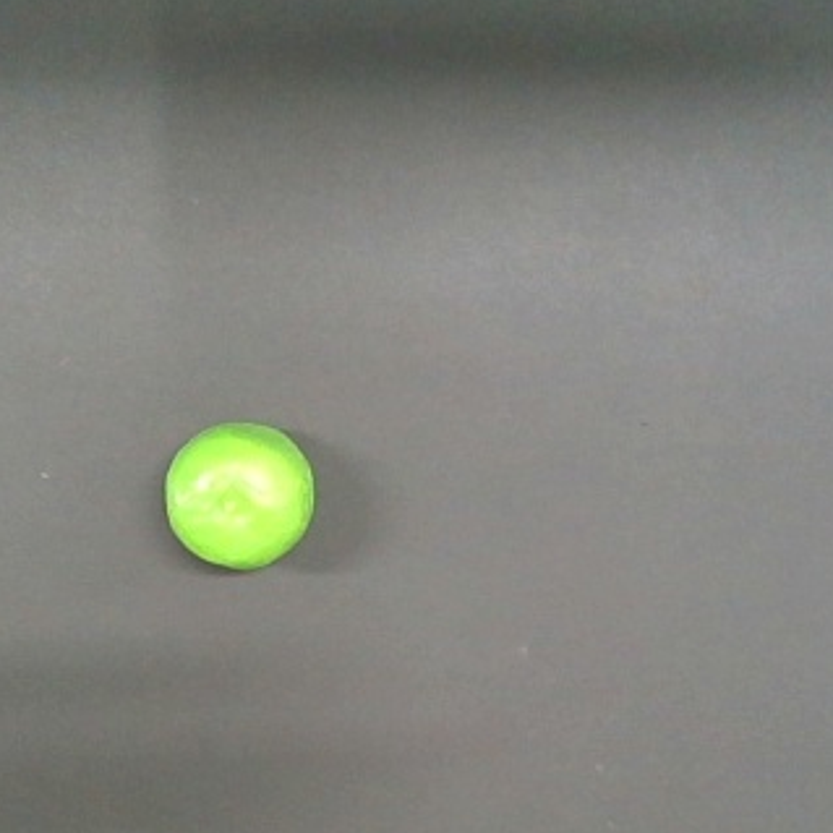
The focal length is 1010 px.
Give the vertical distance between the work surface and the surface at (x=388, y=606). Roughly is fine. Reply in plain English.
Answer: It's 0 inches up.
